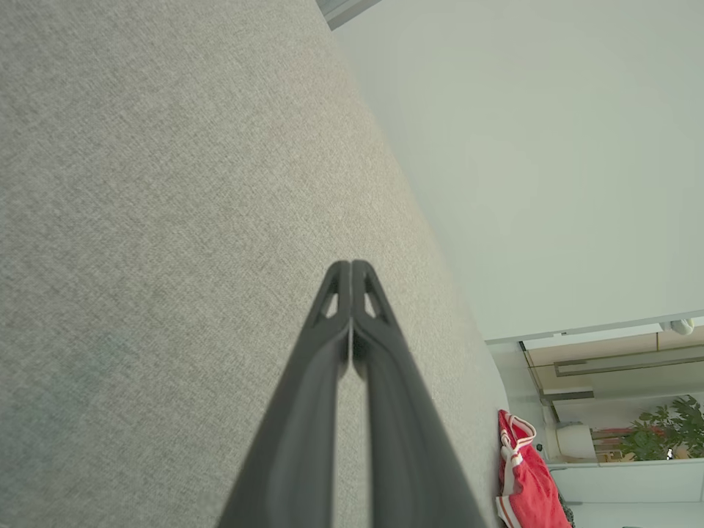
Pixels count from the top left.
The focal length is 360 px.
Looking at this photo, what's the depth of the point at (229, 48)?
20.4 centimetres
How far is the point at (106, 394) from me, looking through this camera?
12.9 centimetres
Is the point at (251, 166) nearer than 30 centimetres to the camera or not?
yes
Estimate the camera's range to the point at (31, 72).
11.8 centimetres
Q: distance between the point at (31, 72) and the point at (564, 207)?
83.7 centimetres
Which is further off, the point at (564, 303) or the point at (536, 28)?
the point at (564, 303)
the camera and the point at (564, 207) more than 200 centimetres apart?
no
